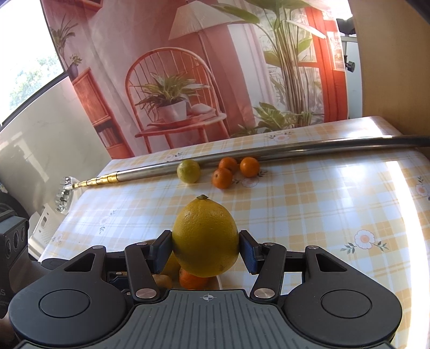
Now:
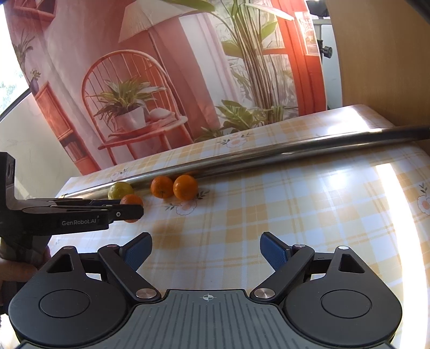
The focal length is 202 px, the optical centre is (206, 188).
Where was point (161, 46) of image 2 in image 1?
[209, 48]
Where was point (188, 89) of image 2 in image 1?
[230, 89]
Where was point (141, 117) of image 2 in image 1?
[183, 110]
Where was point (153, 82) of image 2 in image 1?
[199, 80]
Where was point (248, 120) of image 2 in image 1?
[280, 122]
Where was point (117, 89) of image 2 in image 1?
[162, 83]
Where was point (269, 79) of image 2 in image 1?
[301, 87]
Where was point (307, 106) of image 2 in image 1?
[332, 114]
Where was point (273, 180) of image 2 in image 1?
[314, 166]
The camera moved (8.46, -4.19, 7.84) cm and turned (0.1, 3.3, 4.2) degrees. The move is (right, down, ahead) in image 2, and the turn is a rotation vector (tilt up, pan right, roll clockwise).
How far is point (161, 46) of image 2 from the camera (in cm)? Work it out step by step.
Same point in image 1: (209, 48)
Lens distortion: too large to triangulate
Depth ~ 51.6 cm
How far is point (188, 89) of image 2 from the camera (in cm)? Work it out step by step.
Same point in image 1: (230, 89)
Lens distortion: too large to triangulate
Depth ~ 62.4 cm
